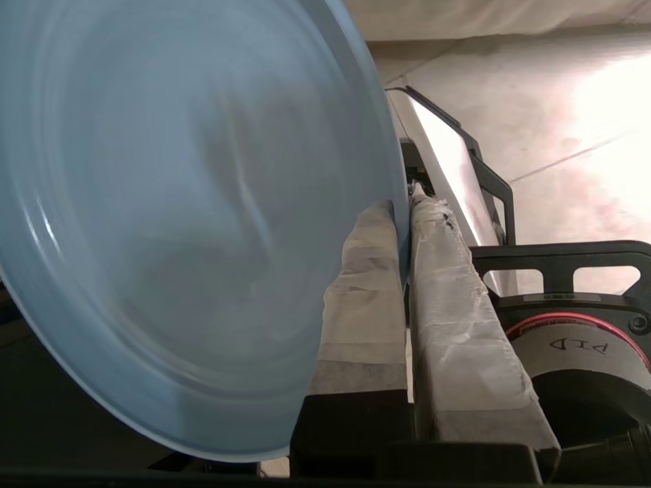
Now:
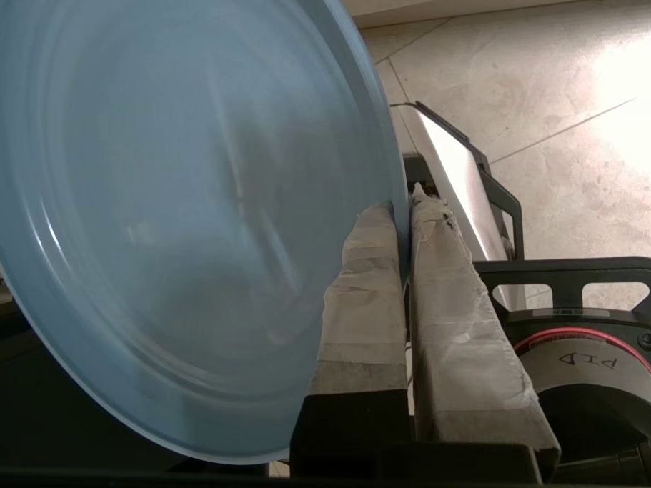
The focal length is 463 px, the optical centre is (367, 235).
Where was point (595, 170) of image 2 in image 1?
[612, 192]
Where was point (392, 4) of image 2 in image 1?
[419, 35]
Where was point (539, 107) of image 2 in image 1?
[556, 129]
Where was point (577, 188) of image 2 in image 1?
[592, 210]
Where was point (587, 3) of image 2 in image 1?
[608, 27]
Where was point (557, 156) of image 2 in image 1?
[574, 177]
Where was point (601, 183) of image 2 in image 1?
[617, 206]
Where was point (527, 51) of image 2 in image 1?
[546, 73]
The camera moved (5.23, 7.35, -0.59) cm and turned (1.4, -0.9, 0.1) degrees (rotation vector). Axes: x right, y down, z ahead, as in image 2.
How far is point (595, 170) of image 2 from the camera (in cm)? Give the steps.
Same point in image 1: (612, 192)
Lens distortion: small
Without the rotation = (612, 192) rotated by (-1.4, 0.9, -0.1) degrees = (621, 203)
Parallax in y = 203 − 170 = 33 px
Pixels from centre = 203 − 235 = -32 px
Depth = (focal length × move down − pixels from centre × move ahead) / parallax = (463 × 7.35 − (-32) × (-0.59)) / 33 = (3403.05 − 18.88) / 33 = 3384.17 / 33 = 102.6 cm
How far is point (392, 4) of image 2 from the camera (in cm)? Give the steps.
Same point in image 1: (419, 35)
Lens distortion: small
Without the rotation = (419, 35) rotated by (-1.4, 0.9, -0.1) degrees = (425, 48)
Parallax in y = 48 − 4 = 44 px
Pixels from centre = 48 − 235 = -187 px
Depth = (focal length × move down − pixels from centre × move ahead) / parallax = (463 × 7.35 − (-187) × (-0.59)) / 44 = (3403.05 − 110.33) / 44 = 3292.72 / 44 = 74.8 cm
